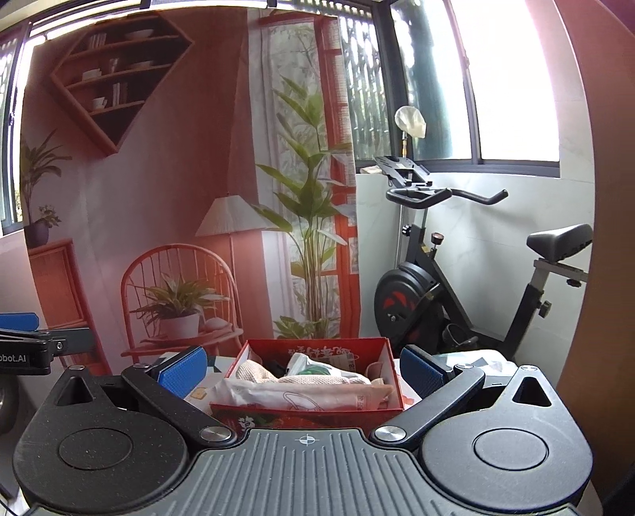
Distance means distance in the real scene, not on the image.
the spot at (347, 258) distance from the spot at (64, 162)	111.0 cm
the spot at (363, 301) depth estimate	163.0 cm
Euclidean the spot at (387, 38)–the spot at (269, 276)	175.3 cm
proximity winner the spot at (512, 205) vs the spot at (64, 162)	the spot at (64, 162)
